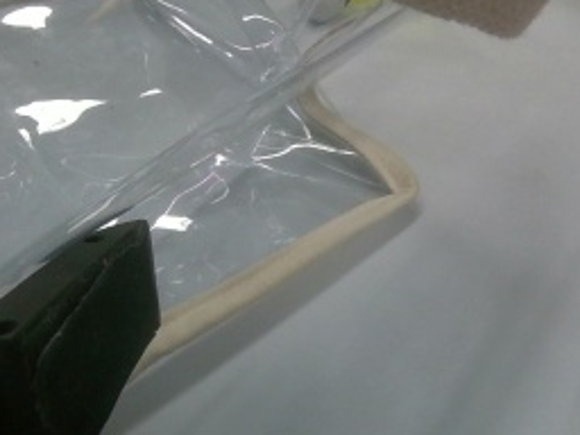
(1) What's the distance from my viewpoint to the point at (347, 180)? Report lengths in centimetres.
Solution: The camera is separated from the point at (347, 180) by 19.0 centimetres.
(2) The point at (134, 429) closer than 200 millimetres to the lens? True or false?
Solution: True.
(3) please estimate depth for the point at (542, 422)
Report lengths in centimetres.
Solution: In camera coordinates, the point at (542, 422) has a depth of 13.0 centimetres.
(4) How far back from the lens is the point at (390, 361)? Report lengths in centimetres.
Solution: Looking through the camera, the point at (390, 361) is about 14.1 centimetres away.
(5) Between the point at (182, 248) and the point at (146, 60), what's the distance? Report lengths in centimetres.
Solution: distance from the point at (182, 248) to the point at (146, 60) is roughly 12.3 centimetres
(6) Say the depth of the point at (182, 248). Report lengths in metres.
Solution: The point at (182, 248) has a depth from the camera of 0.166 metres.
